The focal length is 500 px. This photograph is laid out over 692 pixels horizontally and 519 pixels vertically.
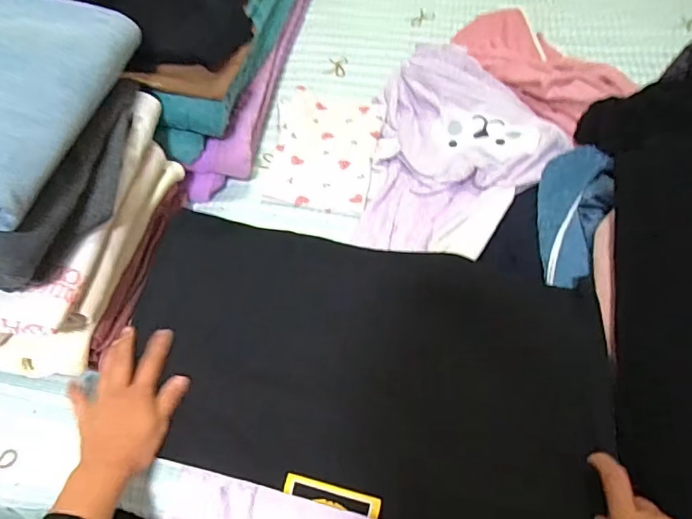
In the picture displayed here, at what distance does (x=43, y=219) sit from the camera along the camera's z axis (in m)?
0.428

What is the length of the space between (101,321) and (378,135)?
498mm

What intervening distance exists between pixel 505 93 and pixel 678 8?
55.0cm

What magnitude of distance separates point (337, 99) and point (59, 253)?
1.732 feet

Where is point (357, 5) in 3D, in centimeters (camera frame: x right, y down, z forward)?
(2.0, -54.9, 108.3)

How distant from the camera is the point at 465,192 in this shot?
2.390ft

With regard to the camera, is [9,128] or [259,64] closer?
[9,128]

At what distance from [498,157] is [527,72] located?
0.206m

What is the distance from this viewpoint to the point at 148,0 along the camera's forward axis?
78.0 cm

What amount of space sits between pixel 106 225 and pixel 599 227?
56.3 cm

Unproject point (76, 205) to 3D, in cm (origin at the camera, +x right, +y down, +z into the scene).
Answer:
(-26.9, -5.3, 47.2)

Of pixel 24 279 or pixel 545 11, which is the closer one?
pixel 24 279

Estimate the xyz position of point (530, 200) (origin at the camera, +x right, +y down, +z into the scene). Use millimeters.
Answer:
(241, -79, 701)

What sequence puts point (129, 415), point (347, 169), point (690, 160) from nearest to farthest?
point (129, 415), point (690, 160), point (347, 169)

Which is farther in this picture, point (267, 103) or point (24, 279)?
point (267, 103)

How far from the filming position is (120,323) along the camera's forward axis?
1.881ft

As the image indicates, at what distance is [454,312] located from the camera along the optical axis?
65.8 centimetres

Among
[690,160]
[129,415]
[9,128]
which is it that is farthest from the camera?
[690,160]

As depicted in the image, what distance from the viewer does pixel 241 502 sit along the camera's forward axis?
1.615 feet

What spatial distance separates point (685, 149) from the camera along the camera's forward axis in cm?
59.5

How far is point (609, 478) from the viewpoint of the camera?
46.3 cm

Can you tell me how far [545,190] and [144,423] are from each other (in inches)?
22.39

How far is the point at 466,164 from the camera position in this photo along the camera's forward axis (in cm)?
71.4
